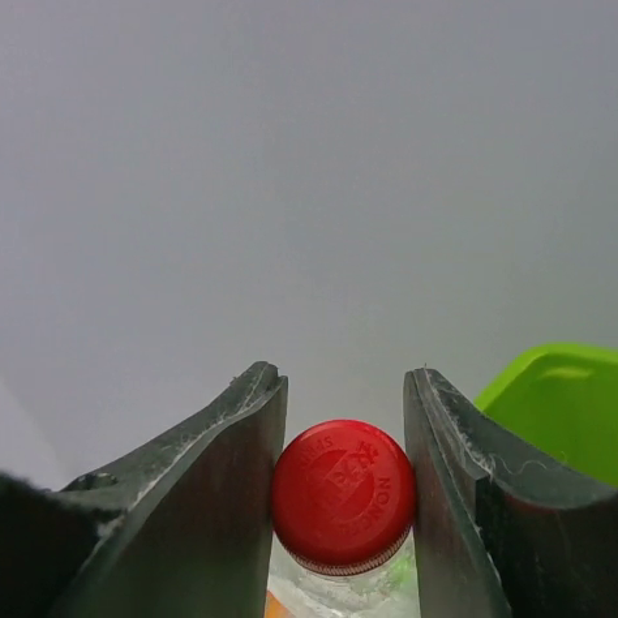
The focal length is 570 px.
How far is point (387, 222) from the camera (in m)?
0.679
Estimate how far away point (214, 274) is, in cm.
74.6
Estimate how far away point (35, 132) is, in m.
0.683
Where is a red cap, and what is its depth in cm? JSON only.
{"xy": [344, 484], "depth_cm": 11.3}
